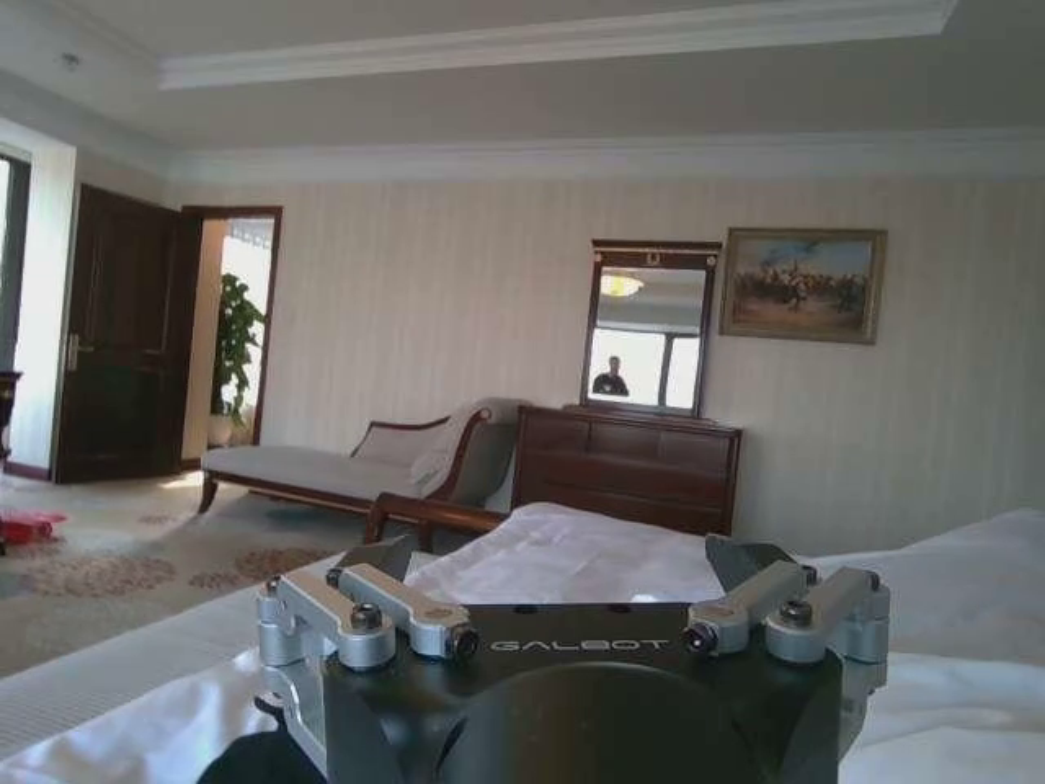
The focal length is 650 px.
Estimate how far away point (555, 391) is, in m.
3.88
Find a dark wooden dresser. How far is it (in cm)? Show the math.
Location: (655, 469)
Endpoints: (516, 455), (735, 480)
Size in pixels = sqrt((735 - 516)**2 + (480 - 455)**2) = 220 px
Actual size ~ 112.5 cm
Distance = focal length * actual size / size in pixels = 650 * 112.5 / 220 = 332.4 cm
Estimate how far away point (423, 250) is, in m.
4.17
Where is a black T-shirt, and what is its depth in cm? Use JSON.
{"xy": [608, 384], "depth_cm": 376.4}
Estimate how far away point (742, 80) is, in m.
2.94
